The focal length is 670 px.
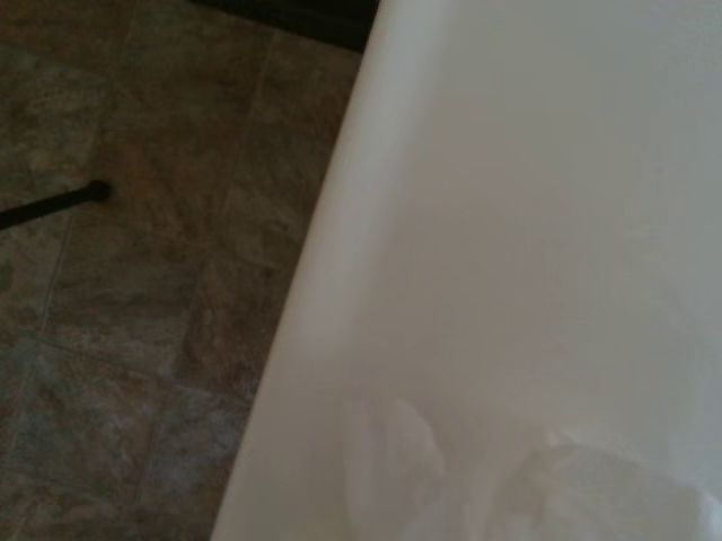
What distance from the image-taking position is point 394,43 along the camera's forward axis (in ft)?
0.523

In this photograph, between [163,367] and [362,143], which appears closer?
[362,143]

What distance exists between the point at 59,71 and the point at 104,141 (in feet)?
0.358

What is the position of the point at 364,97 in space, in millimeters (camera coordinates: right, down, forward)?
(-1, -42, 159)

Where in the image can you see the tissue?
(564, 490)

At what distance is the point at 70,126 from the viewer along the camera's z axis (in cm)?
91.8

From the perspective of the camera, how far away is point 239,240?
92.6 cm

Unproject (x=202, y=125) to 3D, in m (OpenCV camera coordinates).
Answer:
(-0.226, -0.201, 0.916)

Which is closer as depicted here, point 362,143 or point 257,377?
point 362,143

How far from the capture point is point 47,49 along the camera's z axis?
91.1 cm

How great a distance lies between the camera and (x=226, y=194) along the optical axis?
0.922 meters

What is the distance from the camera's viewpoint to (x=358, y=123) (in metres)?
0.160

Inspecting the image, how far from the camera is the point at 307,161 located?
3.015 ft

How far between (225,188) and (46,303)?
0.956 ft

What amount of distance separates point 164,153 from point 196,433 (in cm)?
38.7

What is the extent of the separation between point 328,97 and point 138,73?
0.257 metres

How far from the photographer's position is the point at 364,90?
0.523 ft
